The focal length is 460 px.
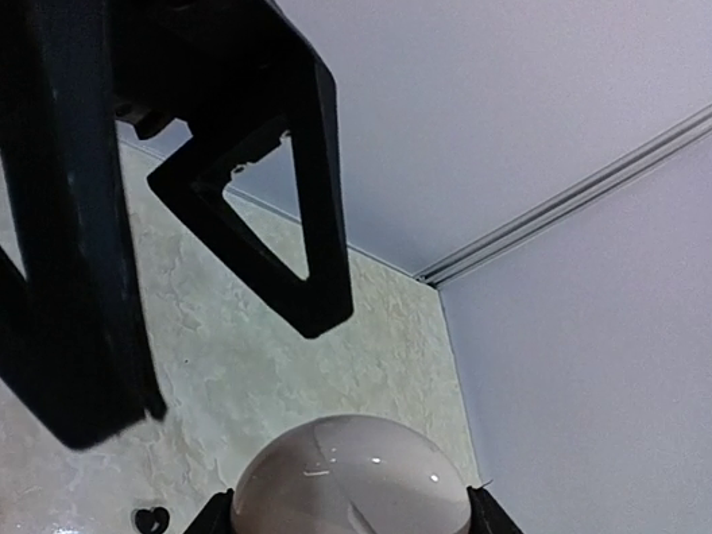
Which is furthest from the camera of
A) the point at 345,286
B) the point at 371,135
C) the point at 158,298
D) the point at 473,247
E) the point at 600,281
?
the point at 473,247

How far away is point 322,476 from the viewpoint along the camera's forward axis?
74mm

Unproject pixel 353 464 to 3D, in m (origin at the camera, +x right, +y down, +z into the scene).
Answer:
(0.000, 0.034, 0.076)

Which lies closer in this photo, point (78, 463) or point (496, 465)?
point (78, 463)

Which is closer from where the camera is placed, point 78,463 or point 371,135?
point 78,463

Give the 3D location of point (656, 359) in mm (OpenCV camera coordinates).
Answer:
(410, 123, 528)

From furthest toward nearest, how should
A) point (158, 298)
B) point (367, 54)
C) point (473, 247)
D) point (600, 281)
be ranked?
1. point (473, 247)
2. point (600, 281)
3. point (367, 54)
4. point (158, 298)

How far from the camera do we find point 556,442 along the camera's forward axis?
587 millimetres

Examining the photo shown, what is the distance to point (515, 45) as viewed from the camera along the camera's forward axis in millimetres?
449

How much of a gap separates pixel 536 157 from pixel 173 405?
554 mm

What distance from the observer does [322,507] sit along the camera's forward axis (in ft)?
0.235

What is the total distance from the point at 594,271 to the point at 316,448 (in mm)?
664

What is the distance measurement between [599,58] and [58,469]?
26.33 inches

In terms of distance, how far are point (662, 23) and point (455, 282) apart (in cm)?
53.8

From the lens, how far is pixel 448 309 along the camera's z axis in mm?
794

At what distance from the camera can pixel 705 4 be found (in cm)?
38.7

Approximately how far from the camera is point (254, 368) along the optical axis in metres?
0.423

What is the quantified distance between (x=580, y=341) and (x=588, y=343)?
13mm

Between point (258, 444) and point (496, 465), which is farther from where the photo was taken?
point (496, 465)

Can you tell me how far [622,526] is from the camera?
476 mm

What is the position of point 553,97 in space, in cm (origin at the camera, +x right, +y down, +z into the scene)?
(25.0, -21.4, 51.9)

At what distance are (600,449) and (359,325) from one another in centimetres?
37.9

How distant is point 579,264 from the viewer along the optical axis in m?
0.653
